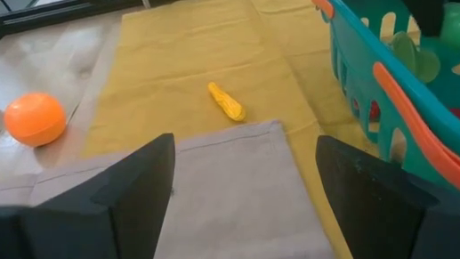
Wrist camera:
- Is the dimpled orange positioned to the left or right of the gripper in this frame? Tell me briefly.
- It's left for the dimpled orange.
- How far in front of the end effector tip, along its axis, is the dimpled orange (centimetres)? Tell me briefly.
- Estimated 16.1 cm.
